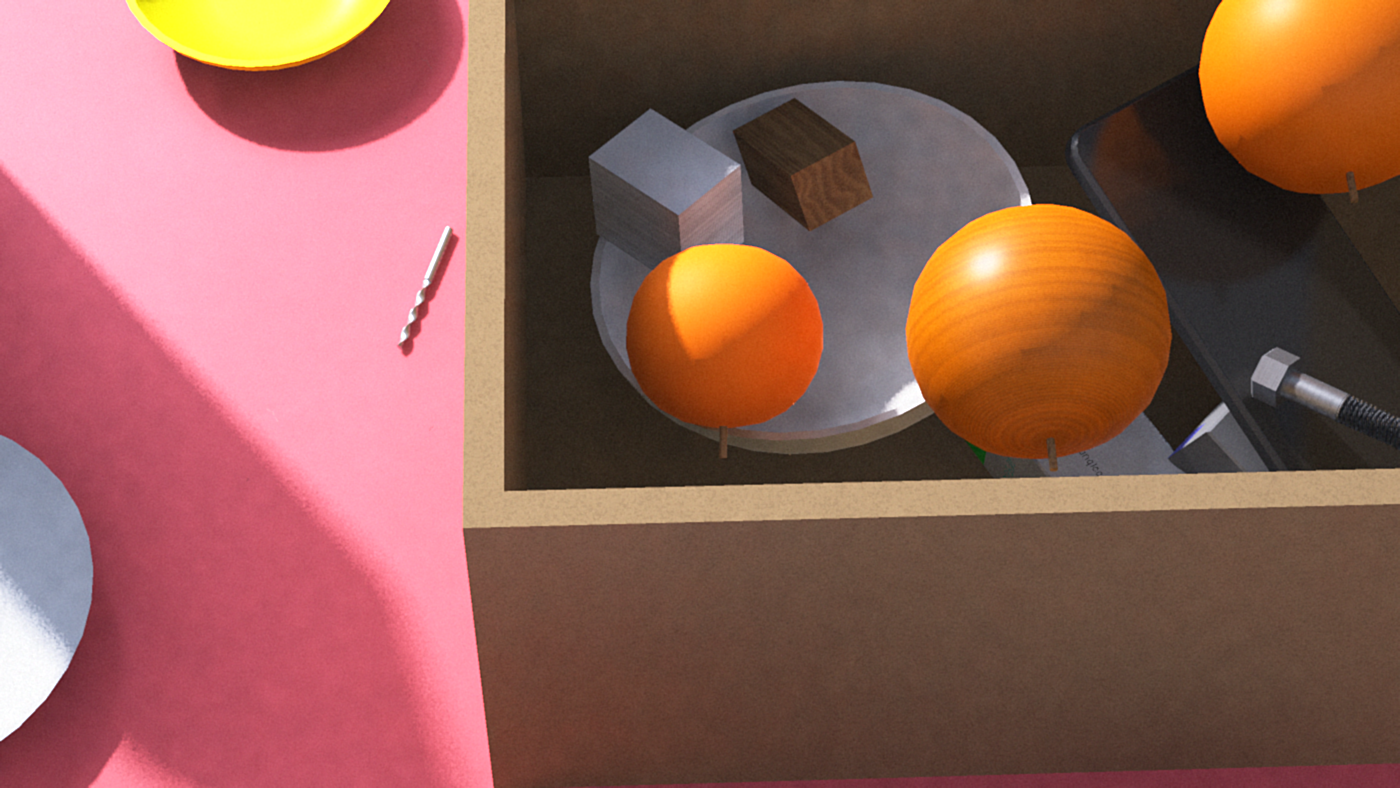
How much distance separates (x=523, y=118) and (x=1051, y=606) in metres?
0.304

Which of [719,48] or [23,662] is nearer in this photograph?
[23,662]

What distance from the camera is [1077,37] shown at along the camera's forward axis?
957 mm

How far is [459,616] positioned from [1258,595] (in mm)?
276

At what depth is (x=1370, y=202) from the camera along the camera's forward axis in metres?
1.012

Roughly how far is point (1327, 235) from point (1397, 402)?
62mm

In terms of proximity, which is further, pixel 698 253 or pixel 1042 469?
pixel 1042 469

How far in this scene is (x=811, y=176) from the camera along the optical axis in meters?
0.907

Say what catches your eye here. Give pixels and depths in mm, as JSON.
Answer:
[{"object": "block", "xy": [664, 191], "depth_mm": 888}, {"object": "phone", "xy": [1246, 273], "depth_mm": 898}]

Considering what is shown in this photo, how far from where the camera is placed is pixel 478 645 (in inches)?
31.32

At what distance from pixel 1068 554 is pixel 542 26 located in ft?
0.970

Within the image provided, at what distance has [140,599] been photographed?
3.007 feet

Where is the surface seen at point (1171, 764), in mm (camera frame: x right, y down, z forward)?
(155, 121, 884)

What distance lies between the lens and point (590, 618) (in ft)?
2.573

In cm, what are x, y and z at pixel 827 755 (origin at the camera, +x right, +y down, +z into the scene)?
(4.1, 11.6, 86.8)

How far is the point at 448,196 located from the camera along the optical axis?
39.83 inches

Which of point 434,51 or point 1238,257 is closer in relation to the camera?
point 1238,257

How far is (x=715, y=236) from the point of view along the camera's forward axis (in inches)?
35.67
